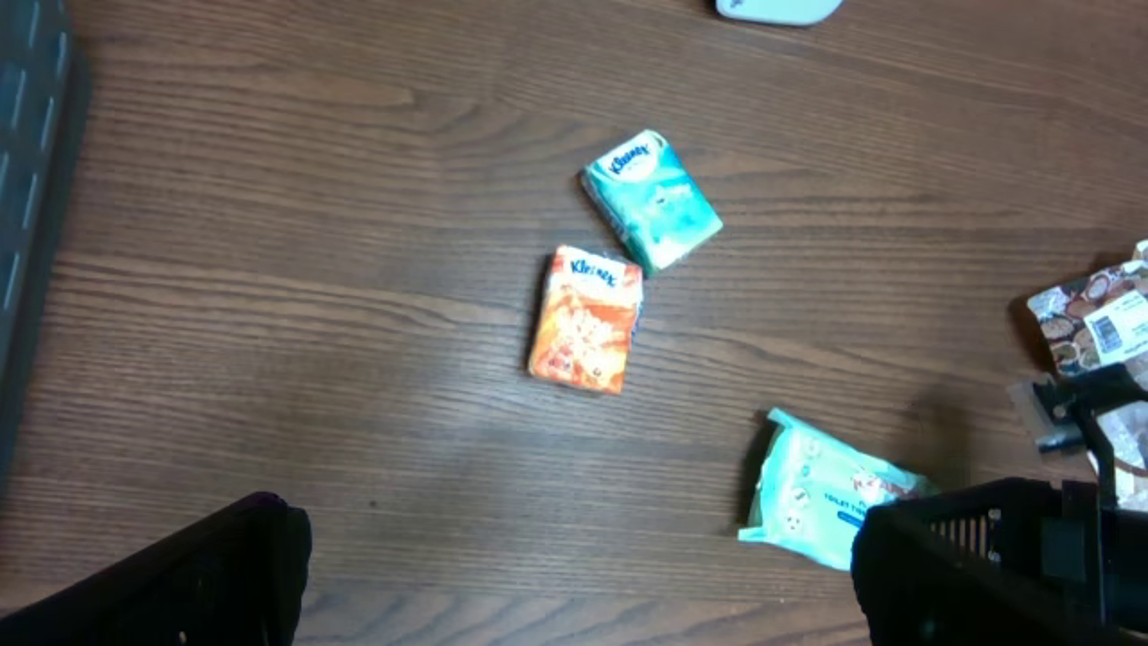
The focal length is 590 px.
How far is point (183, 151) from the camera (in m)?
0.310
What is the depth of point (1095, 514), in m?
0.265
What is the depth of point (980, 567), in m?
0.070
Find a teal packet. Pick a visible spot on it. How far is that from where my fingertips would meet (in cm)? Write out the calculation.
Where the fingertips would meet: at (570, 531), depth ≈ 9.5 cm
Teal packet: at (822, 483), depth ≈ 34.4 cm
Ahead = object depth − fingertip depth = 34.4 − 9.5 = 24.9 cm
Right of the fingertips ≈ 14.6 cm
Down from the fingertips ≈ 6.0 cm
Distance = √(ahead² + right² + down²) = √(24.9² + 14.6² + 6.0²) = 29.5 cm
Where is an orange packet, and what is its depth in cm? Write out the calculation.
Location: (592, 298)
Edges: (572, 384), (602, 256)
Span in pixels = √((602 − 572)² + (384 − 256)²) = 131 px
Physical span ≈ 7.2 cm
Distance = focal length × physical span ÷ span in pixels = 590 × 7.2 ÷ 131 = 32.4 cm
